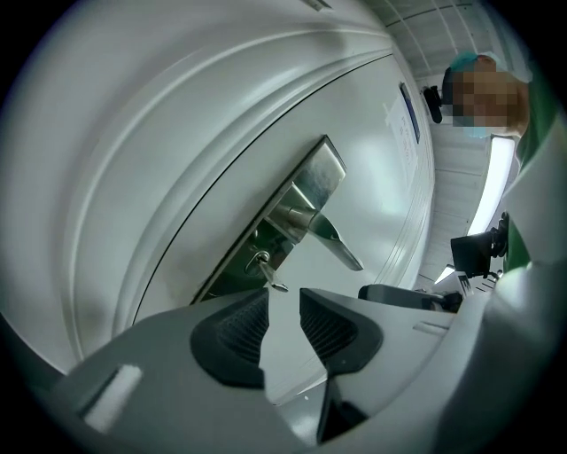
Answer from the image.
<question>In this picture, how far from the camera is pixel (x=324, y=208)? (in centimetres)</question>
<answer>19.1 cm</answer>
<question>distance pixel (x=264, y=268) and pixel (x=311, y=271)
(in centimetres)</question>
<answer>10.0 cm</answer>
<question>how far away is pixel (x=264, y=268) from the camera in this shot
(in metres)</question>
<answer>0.143 m</answer>
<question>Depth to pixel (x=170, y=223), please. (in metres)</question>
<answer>0.104 m</answer>
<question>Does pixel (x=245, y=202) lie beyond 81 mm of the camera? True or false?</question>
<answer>true</answer>
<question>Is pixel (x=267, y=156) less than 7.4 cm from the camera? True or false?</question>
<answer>false</answer>
